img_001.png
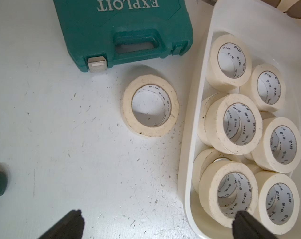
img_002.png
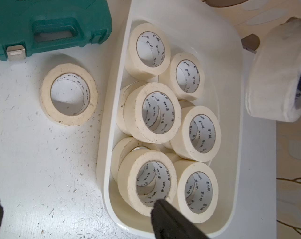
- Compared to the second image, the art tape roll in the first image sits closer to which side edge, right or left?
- Right
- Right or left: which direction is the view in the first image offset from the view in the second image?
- Left
